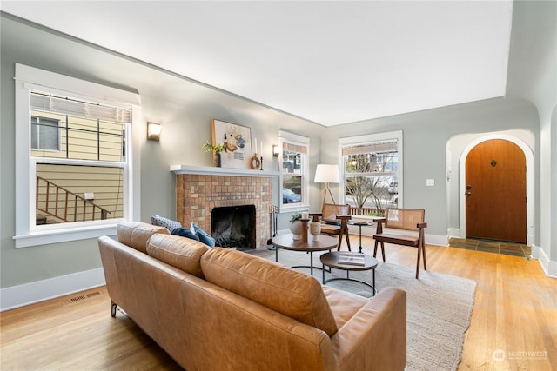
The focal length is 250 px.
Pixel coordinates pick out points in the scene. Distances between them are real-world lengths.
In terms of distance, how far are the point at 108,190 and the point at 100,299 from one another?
1.22 meters

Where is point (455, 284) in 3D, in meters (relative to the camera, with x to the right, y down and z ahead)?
(1.97, 1.10, 2.82)

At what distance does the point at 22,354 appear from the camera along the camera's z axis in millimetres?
1667

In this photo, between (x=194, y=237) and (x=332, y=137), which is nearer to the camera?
(x=194, y=237)

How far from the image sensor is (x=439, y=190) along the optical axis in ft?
15.2

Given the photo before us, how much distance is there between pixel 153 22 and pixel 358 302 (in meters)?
2.67

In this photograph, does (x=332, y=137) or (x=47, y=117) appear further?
(x=332, y=137)

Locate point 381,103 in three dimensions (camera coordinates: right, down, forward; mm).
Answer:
(1760, -1396, 4332)

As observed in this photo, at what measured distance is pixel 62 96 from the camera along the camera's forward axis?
2541 millimetres

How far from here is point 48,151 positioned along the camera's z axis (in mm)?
2541

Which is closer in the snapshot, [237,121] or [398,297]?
[398,297]

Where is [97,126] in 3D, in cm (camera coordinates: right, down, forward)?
(-205, -67, 287)

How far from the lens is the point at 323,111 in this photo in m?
4.81

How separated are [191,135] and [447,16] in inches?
123

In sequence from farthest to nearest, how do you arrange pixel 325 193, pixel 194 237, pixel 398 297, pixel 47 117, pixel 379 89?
1. pixel 325 193
2. pixel 379 89
3. pixel 47 117
4. pixel 194 237
5. pixel 398 297

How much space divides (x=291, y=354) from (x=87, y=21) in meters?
2.92

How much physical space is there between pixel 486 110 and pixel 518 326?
356 cm

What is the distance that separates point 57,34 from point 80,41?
0.17 metres

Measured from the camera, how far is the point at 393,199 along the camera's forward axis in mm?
5281

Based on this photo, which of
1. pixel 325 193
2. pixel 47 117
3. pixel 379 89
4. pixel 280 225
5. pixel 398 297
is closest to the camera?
pixel 398 297

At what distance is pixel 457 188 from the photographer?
211 inches

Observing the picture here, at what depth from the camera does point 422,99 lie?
4137 mm

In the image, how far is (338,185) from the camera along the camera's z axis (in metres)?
5.96
